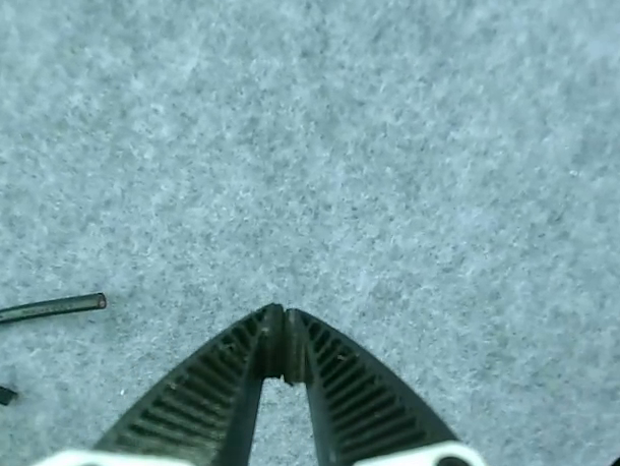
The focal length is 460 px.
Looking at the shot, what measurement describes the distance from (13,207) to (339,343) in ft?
0.391

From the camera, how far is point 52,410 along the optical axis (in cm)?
17.0

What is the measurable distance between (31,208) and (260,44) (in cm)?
9.2

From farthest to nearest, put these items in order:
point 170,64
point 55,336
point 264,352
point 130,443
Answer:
point 55,336, point 170,64, point 264,352, point 130,443

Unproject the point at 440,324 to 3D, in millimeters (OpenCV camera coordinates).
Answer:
(46, 32, 160)

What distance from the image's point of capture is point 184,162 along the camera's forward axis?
0.147 meters

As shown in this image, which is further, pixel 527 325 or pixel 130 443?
pixel 527 325

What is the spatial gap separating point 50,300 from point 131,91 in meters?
0.073

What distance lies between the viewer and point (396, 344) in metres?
0.162

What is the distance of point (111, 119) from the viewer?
5.71 inches

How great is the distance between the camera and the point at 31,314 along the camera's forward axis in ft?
0.502

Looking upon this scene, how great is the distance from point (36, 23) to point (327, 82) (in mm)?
89

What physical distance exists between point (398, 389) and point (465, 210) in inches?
3.08

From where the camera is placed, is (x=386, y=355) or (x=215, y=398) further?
(x=386, y=355)

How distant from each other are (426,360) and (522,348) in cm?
3.4

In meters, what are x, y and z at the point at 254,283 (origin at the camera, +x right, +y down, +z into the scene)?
(-0.019, 0.017, 0.157)

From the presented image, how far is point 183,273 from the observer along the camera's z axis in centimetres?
15.6

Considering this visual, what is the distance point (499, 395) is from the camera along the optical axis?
16.5cm

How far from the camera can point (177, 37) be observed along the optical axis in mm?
140

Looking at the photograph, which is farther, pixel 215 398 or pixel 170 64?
pixel 170 64

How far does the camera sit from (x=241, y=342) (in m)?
0.105

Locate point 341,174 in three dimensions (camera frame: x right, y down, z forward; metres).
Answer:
(0.010, -0.019, 0.149)

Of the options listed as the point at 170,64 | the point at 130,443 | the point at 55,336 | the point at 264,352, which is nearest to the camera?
the point at 130,443
